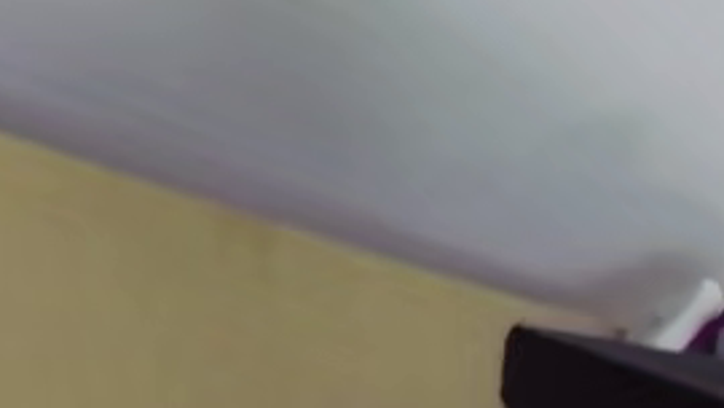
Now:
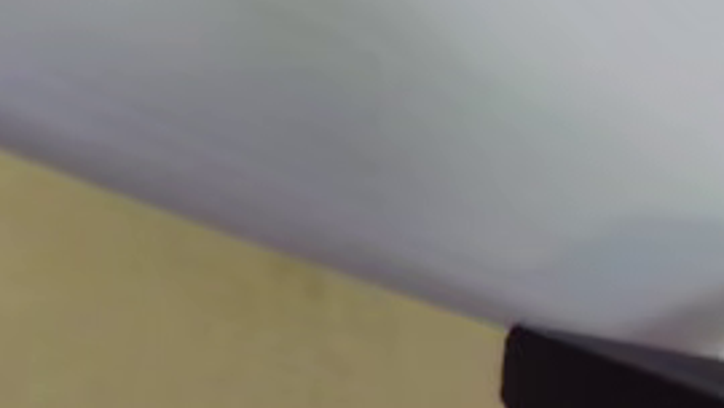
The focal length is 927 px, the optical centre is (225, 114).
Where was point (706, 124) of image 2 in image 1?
[668, 73]
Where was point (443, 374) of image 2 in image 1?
[398, 336]
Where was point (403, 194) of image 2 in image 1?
[357, 149]
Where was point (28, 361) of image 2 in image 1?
out of view
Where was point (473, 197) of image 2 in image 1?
[429, 150]
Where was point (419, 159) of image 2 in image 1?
[373, 112]
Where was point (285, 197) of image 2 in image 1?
[235, 154]
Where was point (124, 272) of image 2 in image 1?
[69, 237]
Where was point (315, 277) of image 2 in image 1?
[267, 237]
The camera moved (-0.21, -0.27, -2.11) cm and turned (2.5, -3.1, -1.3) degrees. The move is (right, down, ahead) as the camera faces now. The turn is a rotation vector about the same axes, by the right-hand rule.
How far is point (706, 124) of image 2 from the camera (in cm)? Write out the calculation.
Match in image 1: (668, 73)
Lens distortion: too large to triangulate
Depth: about 56.2 cm
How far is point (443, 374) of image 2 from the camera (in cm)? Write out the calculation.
Match in image 1: (398, 336)
Lens distortion: too large to triangulate
Depth: about 59.4 cm
